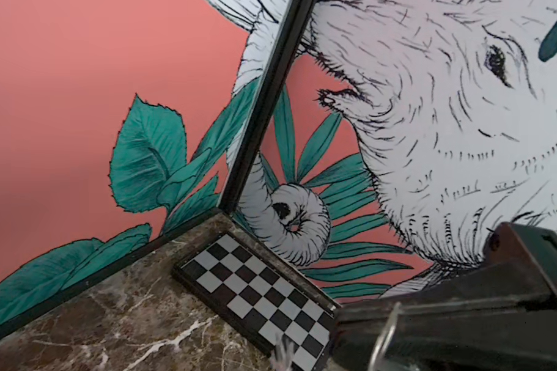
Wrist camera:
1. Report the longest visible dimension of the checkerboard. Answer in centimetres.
around 27.1 cm
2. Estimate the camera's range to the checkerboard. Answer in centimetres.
around 69.2 cm
